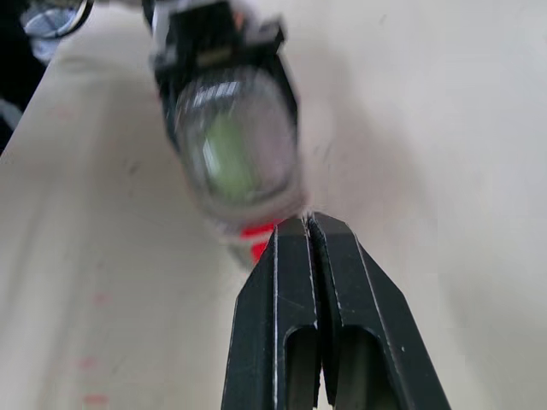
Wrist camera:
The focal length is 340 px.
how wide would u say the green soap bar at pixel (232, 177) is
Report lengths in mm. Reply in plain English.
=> Width-wise, the green soap bar at pixel (232, 177) comes in at 16 mm.
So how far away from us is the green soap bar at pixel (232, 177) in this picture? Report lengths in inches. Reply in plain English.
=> Looking through the camera, the green soap bar at pixel (232, 177) is about 5.0 in away.
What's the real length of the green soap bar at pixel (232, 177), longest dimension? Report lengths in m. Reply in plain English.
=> Measured end to end, the green soap bar at pixel (232, 177) is approximately 0.033 m.
